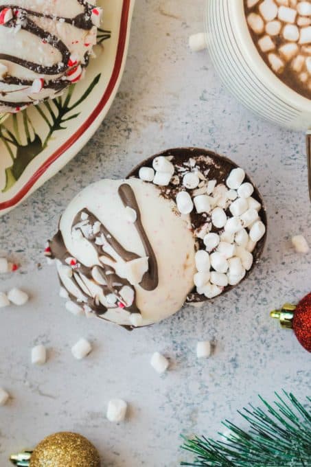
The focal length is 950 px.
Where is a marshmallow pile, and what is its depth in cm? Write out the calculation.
Pixel: (218, 223)
Edges: (170, 157), (243, 278)
Size in pixels = sqrt((243 - 170)^2 + (278 - 157)^2) = 141 px
Physical size: about 6.1 cm
Depth = focal length * physical size / size in pixels = 950 * 6.1 / 141 = 41.1 cm
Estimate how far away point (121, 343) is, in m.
0.453
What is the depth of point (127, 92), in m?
0.447
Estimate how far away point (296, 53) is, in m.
0.386
